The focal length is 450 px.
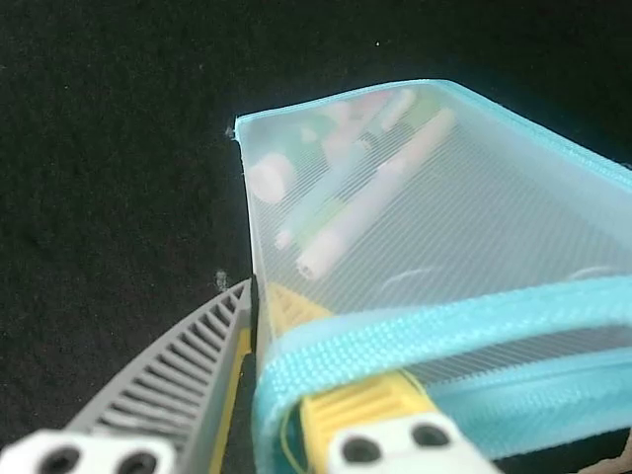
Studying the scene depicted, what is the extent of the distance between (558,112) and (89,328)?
0.33m

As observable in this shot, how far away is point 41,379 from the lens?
1.002 feet

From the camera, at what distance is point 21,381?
30.7 cm

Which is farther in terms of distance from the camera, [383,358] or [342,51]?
[342,51]

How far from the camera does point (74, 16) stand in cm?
29.6

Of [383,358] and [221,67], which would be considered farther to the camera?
[221,67]

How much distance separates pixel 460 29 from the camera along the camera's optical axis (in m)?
0.28

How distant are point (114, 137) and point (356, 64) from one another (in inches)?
6.44

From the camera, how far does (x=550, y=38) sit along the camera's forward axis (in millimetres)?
276

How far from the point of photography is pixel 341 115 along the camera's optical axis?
276mm

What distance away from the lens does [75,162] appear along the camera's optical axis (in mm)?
298

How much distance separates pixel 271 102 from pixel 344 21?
0.07m

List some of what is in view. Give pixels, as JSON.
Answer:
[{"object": "pouch", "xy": [465, 207]}]

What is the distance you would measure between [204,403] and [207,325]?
0.03 m

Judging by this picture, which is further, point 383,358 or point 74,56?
point 74,56

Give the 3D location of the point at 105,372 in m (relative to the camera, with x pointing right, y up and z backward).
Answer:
(-0.133, -0.094, -0.301)

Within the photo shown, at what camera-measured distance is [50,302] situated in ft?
0.99

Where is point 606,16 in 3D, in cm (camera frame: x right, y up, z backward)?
(18.2, 13.0, -26.9)
